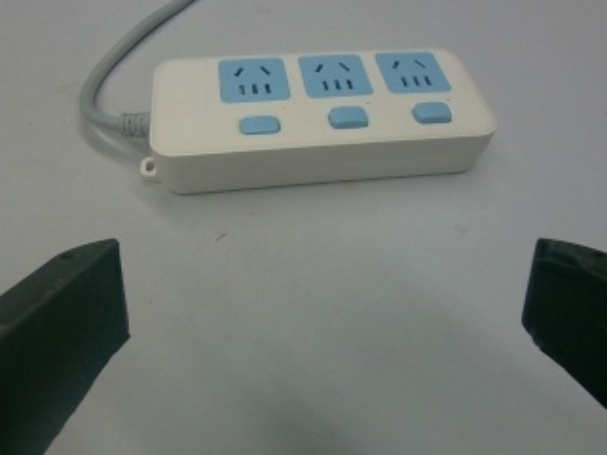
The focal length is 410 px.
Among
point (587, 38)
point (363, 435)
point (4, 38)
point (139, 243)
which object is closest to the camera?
point (363, 435)

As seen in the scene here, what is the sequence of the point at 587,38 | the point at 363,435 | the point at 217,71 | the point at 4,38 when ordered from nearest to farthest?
the point at 363,435
the point at 217,71
the point at 4,38
the point at 587,38

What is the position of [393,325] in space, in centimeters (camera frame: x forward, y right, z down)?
(17.1, 3.7, 4.0)

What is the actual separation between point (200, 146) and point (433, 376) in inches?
5.32

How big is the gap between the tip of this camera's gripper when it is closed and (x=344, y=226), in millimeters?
86

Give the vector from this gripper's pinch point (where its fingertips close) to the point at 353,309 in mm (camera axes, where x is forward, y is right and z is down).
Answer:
(61, 16, 28)

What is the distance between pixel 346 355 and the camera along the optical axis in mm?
163

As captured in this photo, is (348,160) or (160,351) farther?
(348,160)

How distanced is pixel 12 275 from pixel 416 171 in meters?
0.193

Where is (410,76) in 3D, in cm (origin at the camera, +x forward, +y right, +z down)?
(21.8, 5.6, -7.9)

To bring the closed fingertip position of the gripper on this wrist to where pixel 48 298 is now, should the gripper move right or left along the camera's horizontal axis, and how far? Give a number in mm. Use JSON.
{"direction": "left", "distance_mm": 46}

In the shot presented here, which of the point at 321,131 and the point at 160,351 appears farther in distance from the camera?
the point at 321,131

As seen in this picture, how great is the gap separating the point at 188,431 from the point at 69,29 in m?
0.270

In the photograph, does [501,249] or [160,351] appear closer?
[160,351]

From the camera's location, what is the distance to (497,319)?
17.6 centimetres

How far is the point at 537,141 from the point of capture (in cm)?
23.9

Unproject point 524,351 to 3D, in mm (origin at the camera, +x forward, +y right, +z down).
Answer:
(169, 89, 50)

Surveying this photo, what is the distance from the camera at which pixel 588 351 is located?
3.07 inches

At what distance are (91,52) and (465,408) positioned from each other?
286mm

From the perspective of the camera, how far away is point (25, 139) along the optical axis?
213 millimetres

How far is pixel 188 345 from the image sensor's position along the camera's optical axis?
160 millimetres

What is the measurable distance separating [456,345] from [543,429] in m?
0.040

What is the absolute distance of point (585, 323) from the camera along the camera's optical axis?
0.078 m

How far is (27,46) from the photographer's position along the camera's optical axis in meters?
0.258

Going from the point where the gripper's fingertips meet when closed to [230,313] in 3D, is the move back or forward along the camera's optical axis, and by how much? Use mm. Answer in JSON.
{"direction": "forward", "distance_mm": 56}

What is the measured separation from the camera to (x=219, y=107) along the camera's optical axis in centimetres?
19.5

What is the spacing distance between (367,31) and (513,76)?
0.102m
